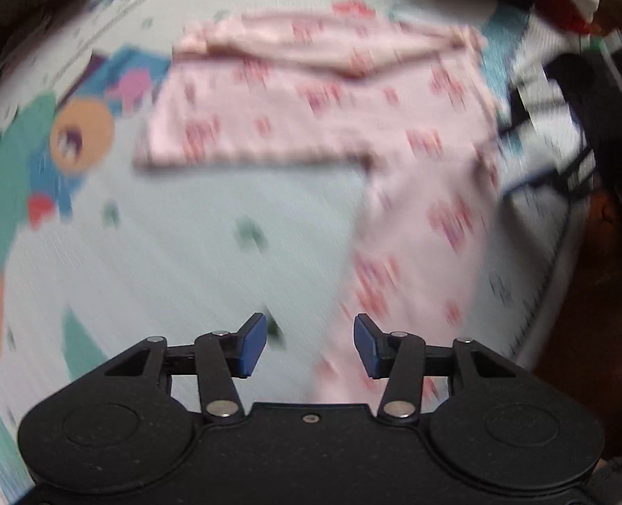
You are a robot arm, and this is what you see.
For pixel [456, 152] versus pixel [317, 373], the deeper object is pixel [456, 152].
Out of pixel [467, 356] and pixel [466, 239], closest to the camera is pixel [467, 356].
The depth of pixel [285, 332] is 20.5 centimeters.
The distance separating pixel [456, 152] and pixel [467, 356] is roughly 21.0 centimeters.
Relative to the camera, pixel [334, 368] sits at a depth of 19.8 centimeters.
